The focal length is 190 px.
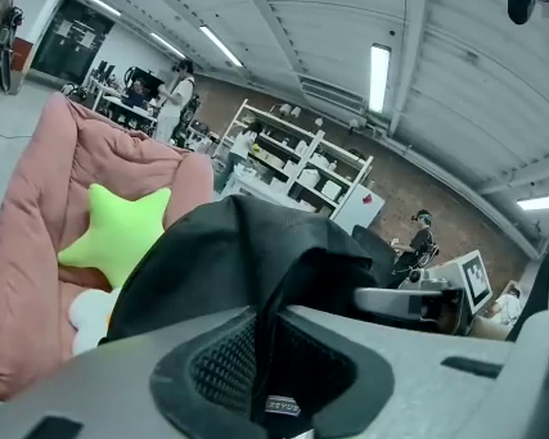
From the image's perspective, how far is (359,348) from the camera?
0.210 feet

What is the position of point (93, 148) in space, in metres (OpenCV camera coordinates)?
(-0.551, -0.215, 0.430)

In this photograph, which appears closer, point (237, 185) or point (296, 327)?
point (296, 327)

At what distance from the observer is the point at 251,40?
2916mm

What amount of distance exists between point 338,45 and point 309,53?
27.18 inches

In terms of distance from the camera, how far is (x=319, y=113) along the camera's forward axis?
144.40 inches

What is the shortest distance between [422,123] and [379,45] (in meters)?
1.810

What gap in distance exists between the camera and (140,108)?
6.124 feet

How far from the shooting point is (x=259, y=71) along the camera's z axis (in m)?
3.844

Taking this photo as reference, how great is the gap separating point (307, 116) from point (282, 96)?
93.4cm

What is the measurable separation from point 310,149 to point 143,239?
342.3cm

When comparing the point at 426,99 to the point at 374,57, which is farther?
the point at 426,99

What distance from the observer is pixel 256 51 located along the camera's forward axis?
10.720 feet

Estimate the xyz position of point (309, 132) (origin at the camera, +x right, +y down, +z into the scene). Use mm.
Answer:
(676, -1652, 3485)

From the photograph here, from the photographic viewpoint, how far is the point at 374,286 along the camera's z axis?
209 mm

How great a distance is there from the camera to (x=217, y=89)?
4.525 meters

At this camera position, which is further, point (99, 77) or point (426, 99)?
point (99, 77)
